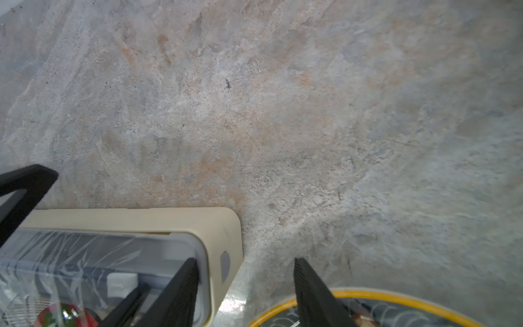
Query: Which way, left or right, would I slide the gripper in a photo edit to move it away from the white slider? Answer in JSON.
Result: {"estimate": "right"}
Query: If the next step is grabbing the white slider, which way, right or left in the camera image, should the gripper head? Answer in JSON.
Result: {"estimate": "left"}
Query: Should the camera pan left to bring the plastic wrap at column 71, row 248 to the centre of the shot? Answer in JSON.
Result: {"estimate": "yes"}
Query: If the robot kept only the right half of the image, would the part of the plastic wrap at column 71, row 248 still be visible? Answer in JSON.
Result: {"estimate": "no"}
